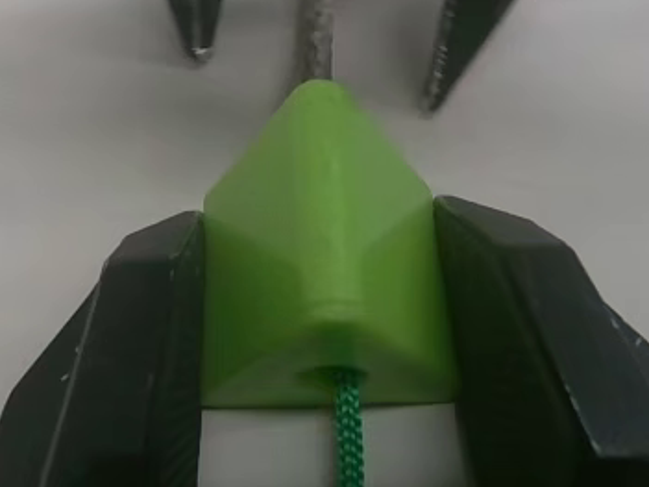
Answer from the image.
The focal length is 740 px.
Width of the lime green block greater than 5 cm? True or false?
False.
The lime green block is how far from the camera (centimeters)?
7.3 cm.
